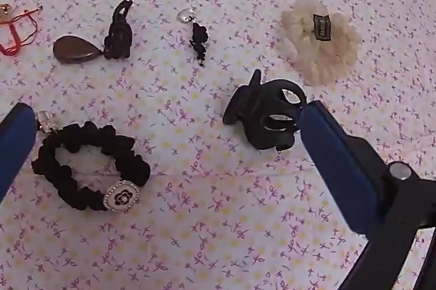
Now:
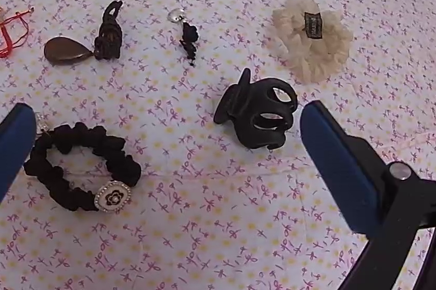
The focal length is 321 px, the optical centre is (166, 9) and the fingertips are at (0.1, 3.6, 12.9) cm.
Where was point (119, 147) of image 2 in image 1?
[128, 147]
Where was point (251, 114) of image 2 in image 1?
[260, 115]
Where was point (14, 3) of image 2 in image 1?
[22, 1]
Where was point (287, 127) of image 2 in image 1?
[296, 128]
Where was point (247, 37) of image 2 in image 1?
[257, 38]
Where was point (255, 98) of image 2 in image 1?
[265, 99]
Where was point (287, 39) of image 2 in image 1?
[297, 40]
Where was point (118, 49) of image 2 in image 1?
[128, 49]
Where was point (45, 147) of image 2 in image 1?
[54, 146]
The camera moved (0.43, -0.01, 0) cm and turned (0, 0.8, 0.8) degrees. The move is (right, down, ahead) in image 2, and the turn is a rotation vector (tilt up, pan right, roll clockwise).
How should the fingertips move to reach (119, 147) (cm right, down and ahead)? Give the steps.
Same point in image 1: (128, 147)
Lens distortion: too large to triangulate
Estimated depth ≈ 18.1 cm
Right of the camera ≈ -2.8 cm
Down from the camera ≈ 8.4 cm
From the fingertips = (right, down, depth) - fingertips = (-2.8, 8.4, 18.1) - (0.1, 3.6, 12.9) = (-2.9, 4.8, 5.2) cm
Between the fingers? no
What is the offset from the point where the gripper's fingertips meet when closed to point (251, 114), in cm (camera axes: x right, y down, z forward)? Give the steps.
Same point in image 1: (260, 115)
Lens distortion: too large to triangulate
Estimated depth ≈ 18.3 cm
Right of the camera ≈ 5.2 cm
Down from the camera ≈ 6.4 cm
From the fingertips = (right, down, depth) - fingertips = (5.2, 6.4, 18.3) - (0.1, 3.6, 12.9) = (5.1, 2.8, 5.4) cm
Between the fingers? no
